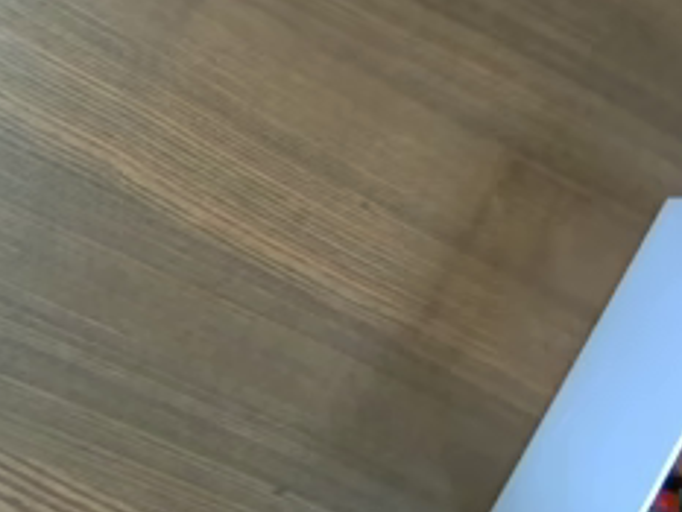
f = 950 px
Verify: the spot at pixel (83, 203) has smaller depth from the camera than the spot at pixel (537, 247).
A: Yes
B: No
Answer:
A
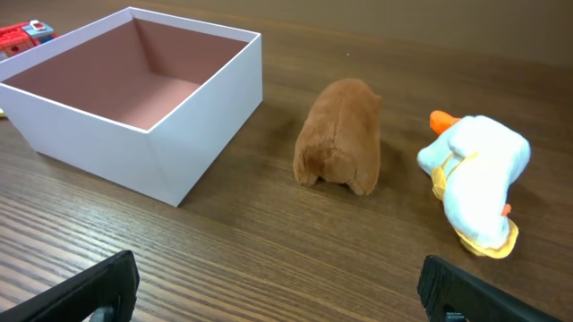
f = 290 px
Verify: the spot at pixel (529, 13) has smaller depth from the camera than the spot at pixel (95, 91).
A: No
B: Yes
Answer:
A
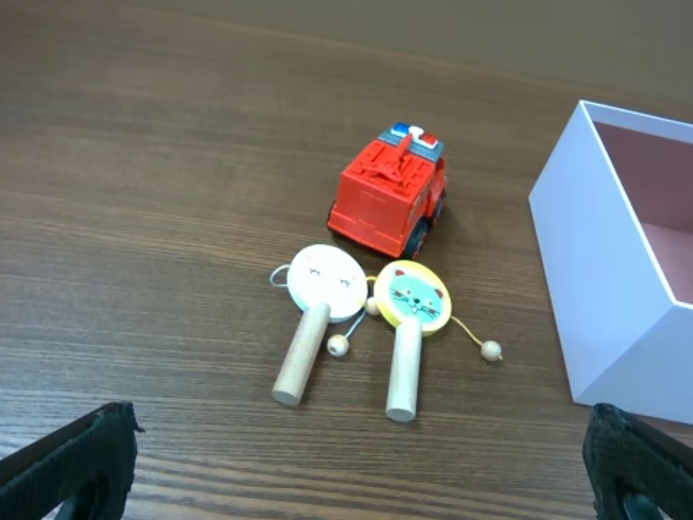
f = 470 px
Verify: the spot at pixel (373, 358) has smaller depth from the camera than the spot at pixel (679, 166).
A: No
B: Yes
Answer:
B
